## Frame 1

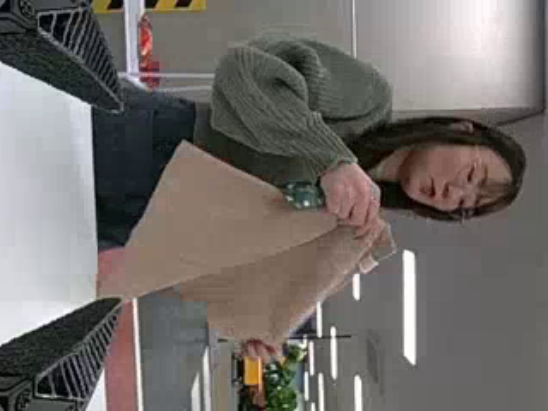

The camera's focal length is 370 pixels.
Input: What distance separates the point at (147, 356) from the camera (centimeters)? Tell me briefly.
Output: Maybe 332cm.
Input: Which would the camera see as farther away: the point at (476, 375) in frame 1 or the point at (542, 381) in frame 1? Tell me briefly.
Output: Probably the point at (476, 375) in frame 1.
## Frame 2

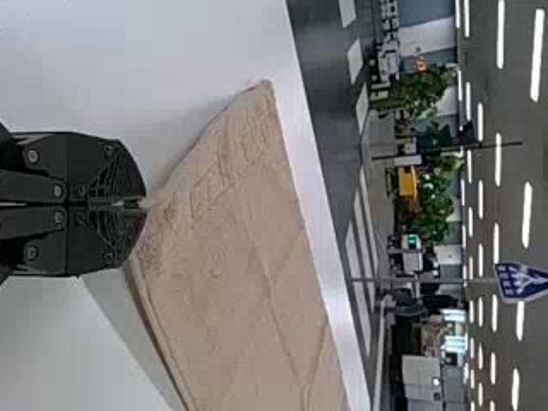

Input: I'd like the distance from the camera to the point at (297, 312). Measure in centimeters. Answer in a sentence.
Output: The depth is 52cm.
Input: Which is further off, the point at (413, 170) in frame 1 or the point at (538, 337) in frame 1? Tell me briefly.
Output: Probably the point at (538, 337) in frame 1.
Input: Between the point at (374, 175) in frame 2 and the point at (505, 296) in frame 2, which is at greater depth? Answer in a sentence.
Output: The point at (374, 175) in frame 2 lies farther out.
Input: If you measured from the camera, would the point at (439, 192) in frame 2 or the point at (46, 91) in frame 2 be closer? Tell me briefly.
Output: The point at (46, 91) in frame 2.
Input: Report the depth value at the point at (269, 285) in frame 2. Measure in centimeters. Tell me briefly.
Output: Estimated at 45cm.
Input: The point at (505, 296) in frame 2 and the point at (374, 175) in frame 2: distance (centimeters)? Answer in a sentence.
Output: It's about 509cm.
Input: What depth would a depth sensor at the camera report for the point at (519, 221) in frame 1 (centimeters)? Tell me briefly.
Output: Roughly 236cm.
